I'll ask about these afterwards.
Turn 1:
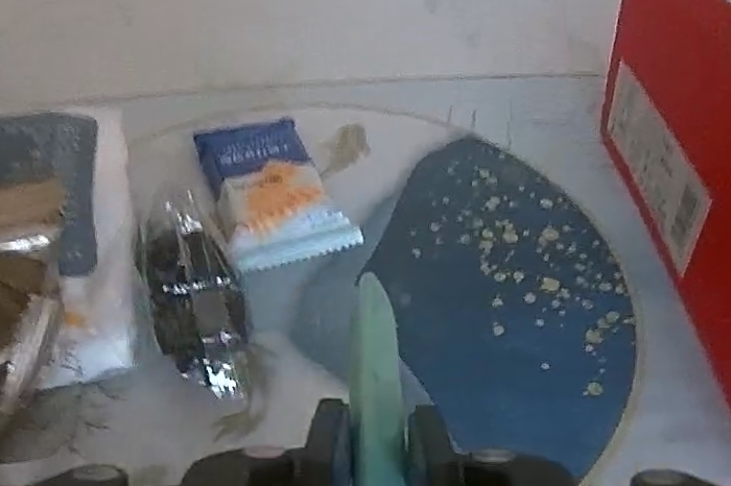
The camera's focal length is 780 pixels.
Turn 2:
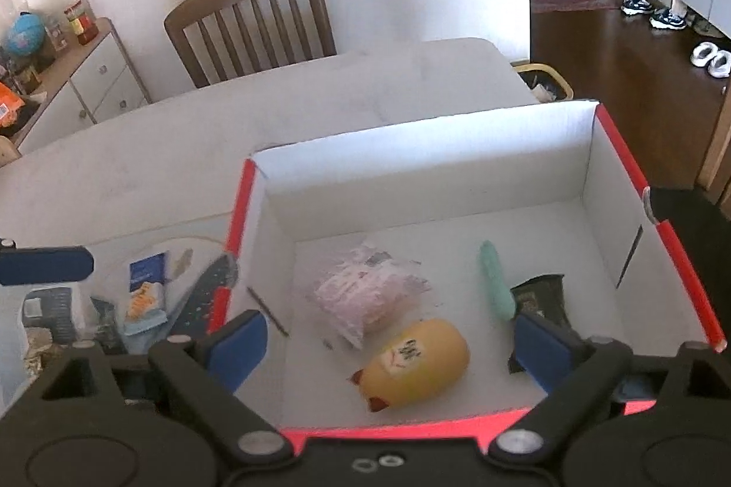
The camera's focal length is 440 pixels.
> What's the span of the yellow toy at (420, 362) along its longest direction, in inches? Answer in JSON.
{"estimate_in": 2.9}
